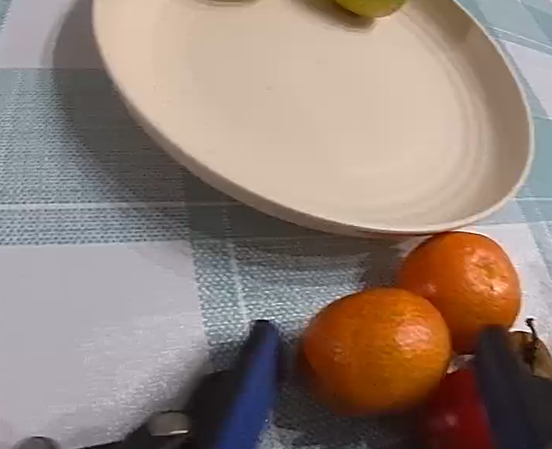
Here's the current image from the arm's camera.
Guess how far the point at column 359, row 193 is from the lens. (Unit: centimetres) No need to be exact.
18 cm

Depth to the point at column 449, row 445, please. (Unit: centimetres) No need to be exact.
12 cm

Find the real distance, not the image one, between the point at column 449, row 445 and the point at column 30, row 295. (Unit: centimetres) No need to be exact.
13 cm

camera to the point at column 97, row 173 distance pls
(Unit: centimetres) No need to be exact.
16 cm

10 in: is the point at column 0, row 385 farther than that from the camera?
No

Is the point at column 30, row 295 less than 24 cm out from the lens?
Yes

